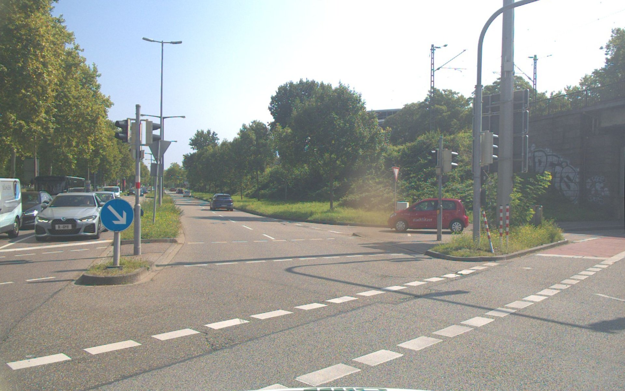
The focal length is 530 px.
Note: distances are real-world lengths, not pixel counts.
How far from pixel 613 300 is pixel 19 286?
9.47 metres

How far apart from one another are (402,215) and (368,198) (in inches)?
502

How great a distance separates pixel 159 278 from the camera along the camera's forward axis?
959 cm

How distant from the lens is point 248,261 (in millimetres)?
12251

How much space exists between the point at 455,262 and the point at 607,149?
22625 millimetres

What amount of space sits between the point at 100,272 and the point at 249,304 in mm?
3371

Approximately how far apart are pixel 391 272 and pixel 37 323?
662cm

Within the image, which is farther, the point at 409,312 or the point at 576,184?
the point at 576,184

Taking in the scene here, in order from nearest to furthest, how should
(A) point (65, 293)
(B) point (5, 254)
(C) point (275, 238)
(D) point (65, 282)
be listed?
(A) point (65, 293) < (D) point (65, 282) < (B) point (5, 254) < (C) point (275, 238)

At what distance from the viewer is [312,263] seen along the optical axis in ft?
39.3

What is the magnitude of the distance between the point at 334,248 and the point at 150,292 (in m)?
7.84

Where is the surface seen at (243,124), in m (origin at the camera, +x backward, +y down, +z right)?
(-64.15, -7.90, -9.04)

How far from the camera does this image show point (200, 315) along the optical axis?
6.74 metres

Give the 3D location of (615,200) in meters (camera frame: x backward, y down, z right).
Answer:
(-30.46, 0.46, 17.27)

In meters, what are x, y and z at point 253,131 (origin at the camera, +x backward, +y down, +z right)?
(-64.04, -7.05, -7.82)

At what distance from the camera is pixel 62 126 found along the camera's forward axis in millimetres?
43051

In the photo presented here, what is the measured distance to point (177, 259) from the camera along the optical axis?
12.3 m

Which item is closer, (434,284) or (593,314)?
(593,314)

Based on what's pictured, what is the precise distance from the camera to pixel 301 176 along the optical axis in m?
57.2

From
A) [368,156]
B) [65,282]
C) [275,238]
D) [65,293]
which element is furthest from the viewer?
[368,156]

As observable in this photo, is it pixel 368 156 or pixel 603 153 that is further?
pixel 368 156

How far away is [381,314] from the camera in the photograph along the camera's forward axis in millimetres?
6884

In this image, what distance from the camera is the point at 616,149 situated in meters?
30.3
